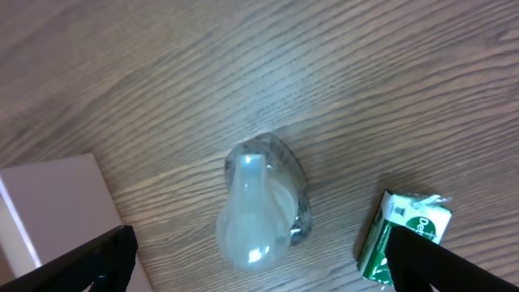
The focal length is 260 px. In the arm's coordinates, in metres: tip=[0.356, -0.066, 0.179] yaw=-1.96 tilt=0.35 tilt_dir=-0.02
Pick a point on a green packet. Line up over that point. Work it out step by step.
Green packet: pixel (413, 211)
Going straight down, the gripper lands at: (265, 214)
Error right in the picture: about 0.123 m
Error up in the picture: about -0.040 m
Picture right, in the arm's axes = (cos(yaw), sin(yaw)) = (cos(-1.96), sin(-1.96)) = (-0.379, -0.925)
Picture up, in the arm's axes = (-sin(yaw), cos(yaw)) = (0.925, -0.379)
Move = error right * picture right + error up * picture up = 0.123 * (-0.379, -0.925) + (-0.040) * (0.925, -0.379) = (-0.084, -0.099) m
Goal = tip + move = (0.356, -0.066) + (-0.084, -0.099) = (0.272, -0.165) m
Length of the move = sqrt((-0.084)^2 + (-0.099)^2) = 0.130 m
Lined up already (within 0.02 m)? 0.130 >= 0.02, so no
